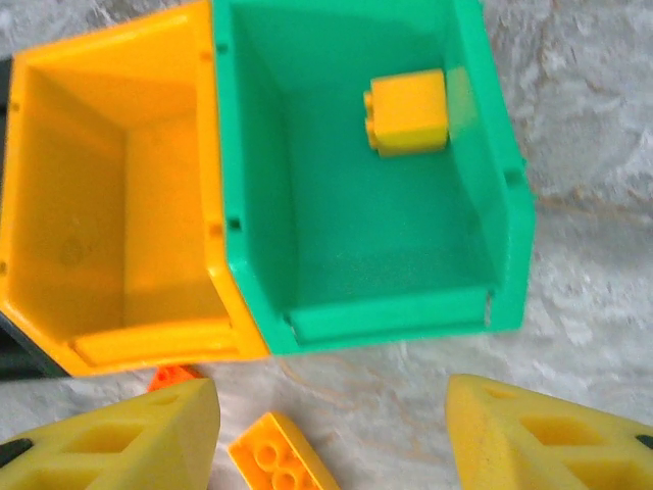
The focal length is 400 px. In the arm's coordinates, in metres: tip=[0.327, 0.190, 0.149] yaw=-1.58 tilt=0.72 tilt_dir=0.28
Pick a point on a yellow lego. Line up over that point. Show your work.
Yellow lego: pixel (408, 112)
Where the gripper would land: (391, 366)
Error right in the image ≈ 0.021 m
Error up in the image ≈ 0.130 m
Image right, in the arm's axes = (cos(yaw), sin(yaw)) = (cos(-1.58), sin(-1.58)) = (-0.009, -1.000)
Image up, in the arm's axes = (-sin(yaw), cos(yaw)) = (1.000, -0.009)
Move = error right × image right + error up × image up = 0.021 × (-0.009, -1.000) + 0.130 × (1.000, -0.009) = (0.130, -0.022) m
Target = tip + move = (0.327, 0.190) + (0.130, -0.022) = (0.457, 0.168) m
Distance to move = √(0.130² + (-0.022)²) = 0.132 m
Lined up before the move (within 0.02 m)? 0.132 ≥ 0.02, so no
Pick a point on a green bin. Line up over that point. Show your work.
Green bin: pixel (500, 204)
Where the gripper would land: (391, 366)
Error right in the image ≈ 0.053 m
Error up in the image ≈ 0.064 m
Image right, in the arm's axes = (cos(yaw), sin(yaw)) = (cos(-1.58), sin(-1.58)) = (-0.009, -1.000)
Image up, in the arm's axes = (-sin(yaw), cos(yaw)) = (1.000, -0.009)
Move = error right × image right + error up × image up = 0.053 × (-0.009, -1.000) + 0.064 × (1.000, -0.009) = (0.064, -0.054) m
Target = tip + move = (0.327, 0.190) + (0.064, -0.054) = (0.391, 0.136) m
Distance to move = √(0.064² + (-0.054)²) = 0.084 m
Lined up before the move (within 0.02 m)? 0.084 ≥ 0.02, so no
